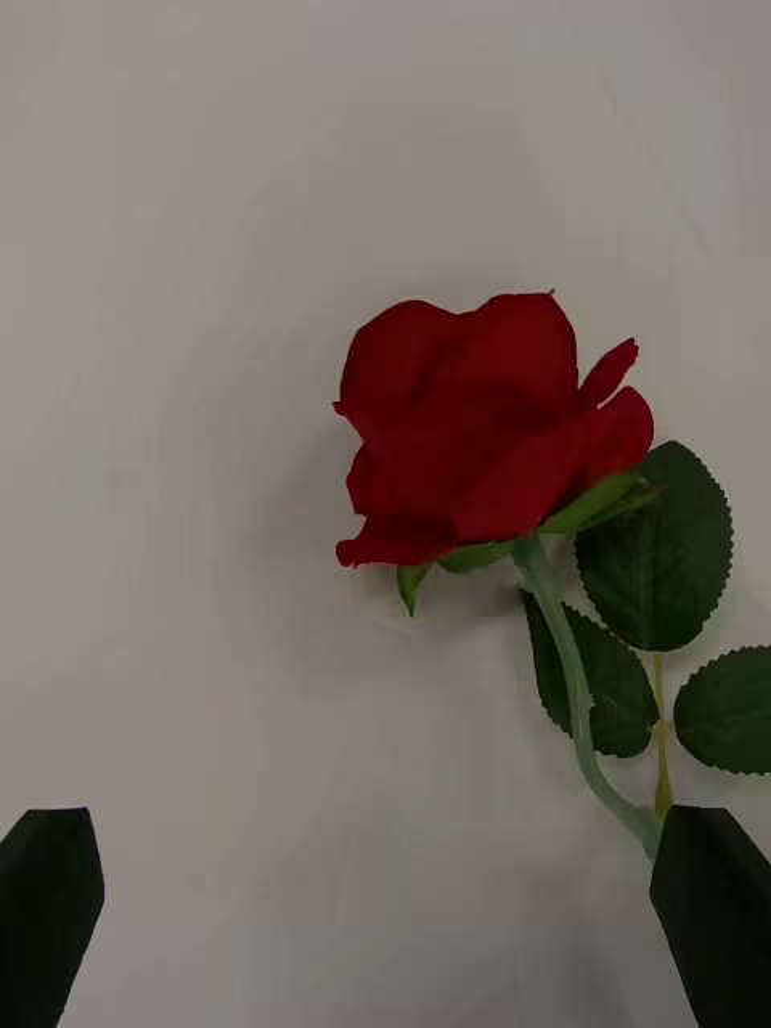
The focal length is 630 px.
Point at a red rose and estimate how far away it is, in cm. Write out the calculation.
Position in the image: (497, 420)
Edges: (485, 304), (498, 539)
Size in the image = √((498 - 485)² + (539 - 304)²) = 235 px
Real size ≈ 5.7 cm
Distance from the camera = focal length × real size / size in the image = 630 × 5.7 / 235 = 15.3 cm
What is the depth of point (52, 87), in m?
0.224
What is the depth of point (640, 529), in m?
0.182
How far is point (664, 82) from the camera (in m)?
0.245
